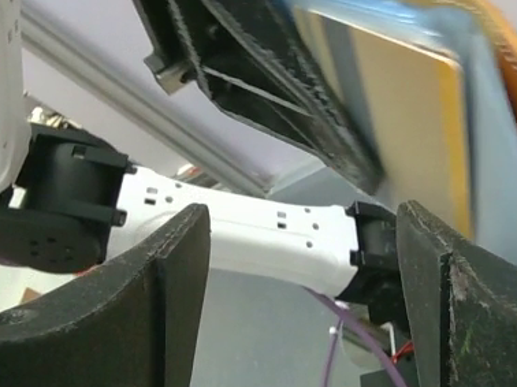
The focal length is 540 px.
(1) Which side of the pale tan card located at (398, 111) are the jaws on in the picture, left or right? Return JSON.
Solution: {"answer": "left"}
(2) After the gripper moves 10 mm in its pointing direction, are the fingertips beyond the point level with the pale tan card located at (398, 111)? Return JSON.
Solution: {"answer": false}
